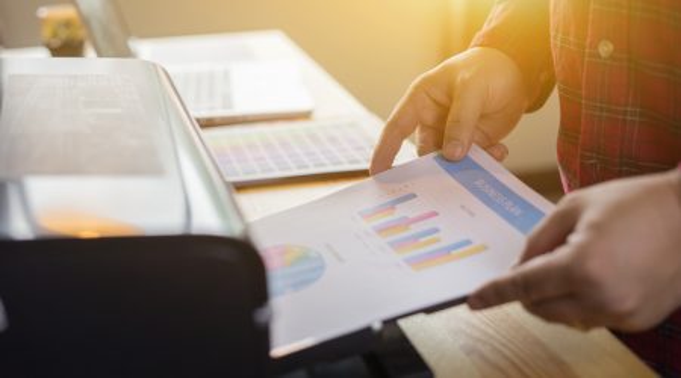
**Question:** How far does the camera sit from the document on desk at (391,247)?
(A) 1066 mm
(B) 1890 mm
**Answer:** A

